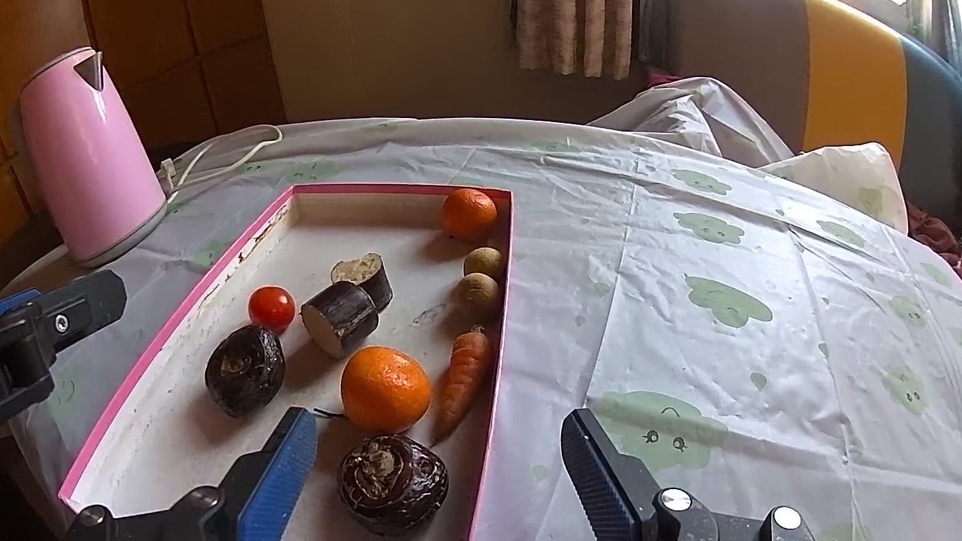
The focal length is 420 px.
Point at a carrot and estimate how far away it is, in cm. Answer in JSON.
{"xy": [463, 379], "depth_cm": 19.3}
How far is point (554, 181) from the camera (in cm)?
37.2
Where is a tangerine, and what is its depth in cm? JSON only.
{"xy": [385, 389], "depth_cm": 17.0}
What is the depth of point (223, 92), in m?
1.293
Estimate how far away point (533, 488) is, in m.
0.164
